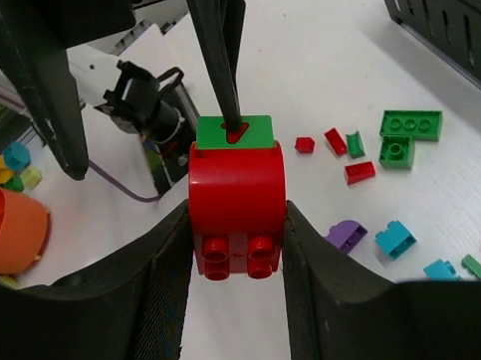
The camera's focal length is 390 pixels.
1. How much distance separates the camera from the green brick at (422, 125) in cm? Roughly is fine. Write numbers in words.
Forty-four centimetres
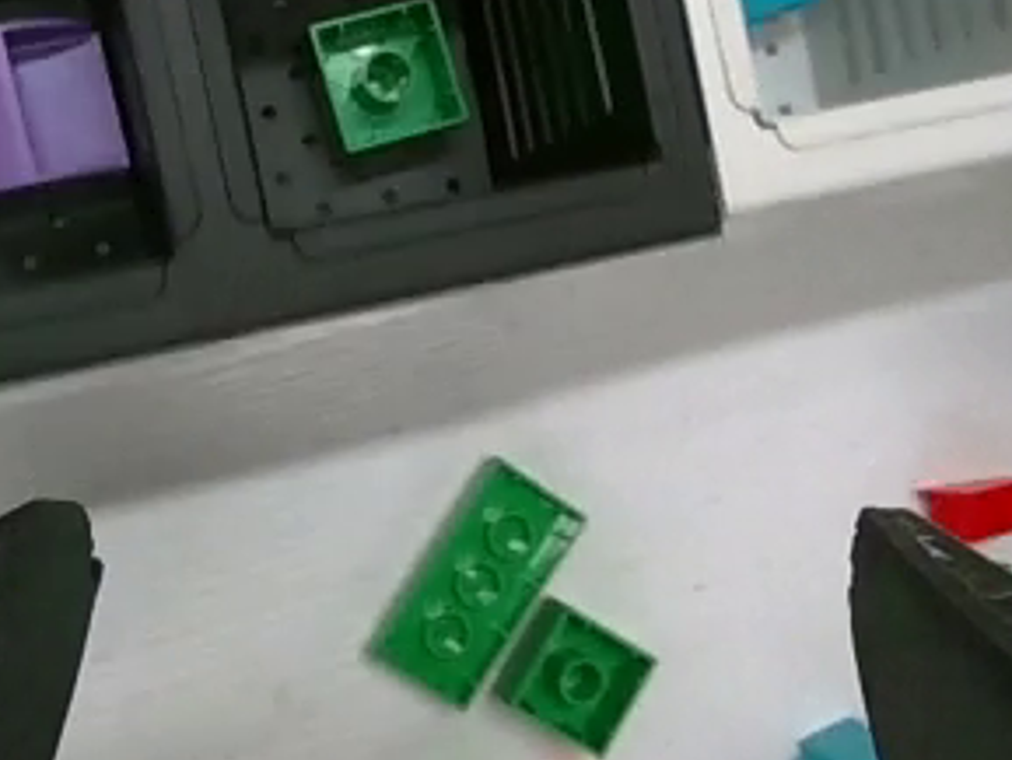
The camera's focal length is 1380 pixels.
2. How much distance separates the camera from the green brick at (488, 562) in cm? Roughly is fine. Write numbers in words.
Thirty-eight centimetres
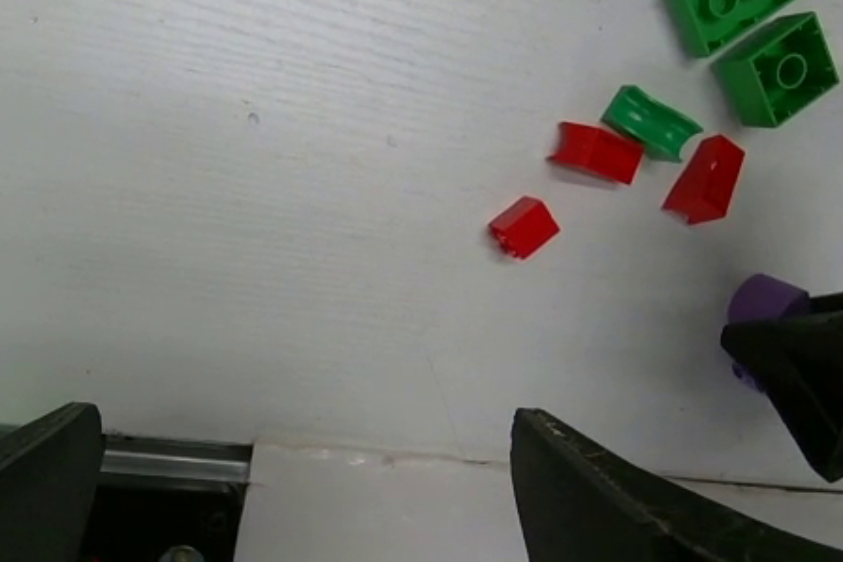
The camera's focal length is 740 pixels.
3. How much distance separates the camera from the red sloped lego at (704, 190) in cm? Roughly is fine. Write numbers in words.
Thirty centimetres
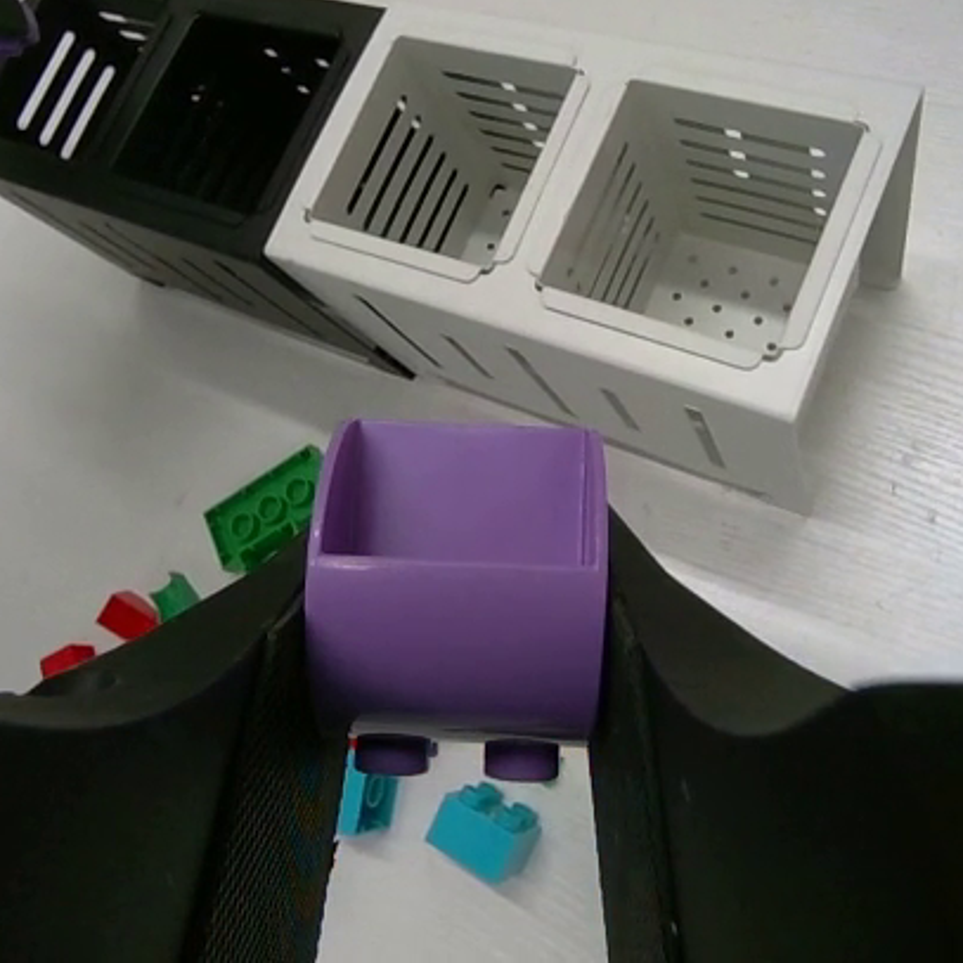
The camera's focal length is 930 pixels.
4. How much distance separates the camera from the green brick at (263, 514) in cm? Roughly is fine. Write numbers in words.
Forty-three centimetres
